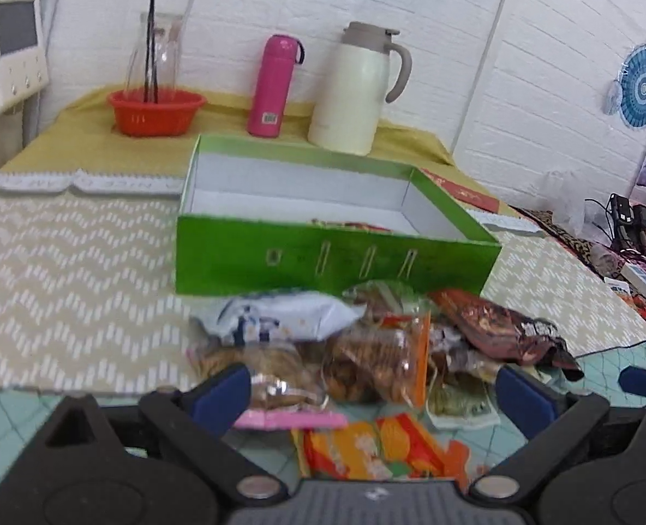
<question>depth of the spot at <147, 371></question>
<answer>23.0 cm</answer>
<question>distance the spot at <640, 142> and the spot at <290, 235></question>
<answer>142.5 cm</answer>
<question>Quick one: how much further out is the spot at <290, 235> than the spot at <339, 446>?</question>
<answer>10.4 cm</answer>
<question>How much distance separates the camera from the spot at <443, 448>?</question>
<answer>22.2 cm</answer>
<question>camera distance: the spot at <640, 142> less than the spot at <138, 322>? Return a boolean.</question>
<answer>false</answer>
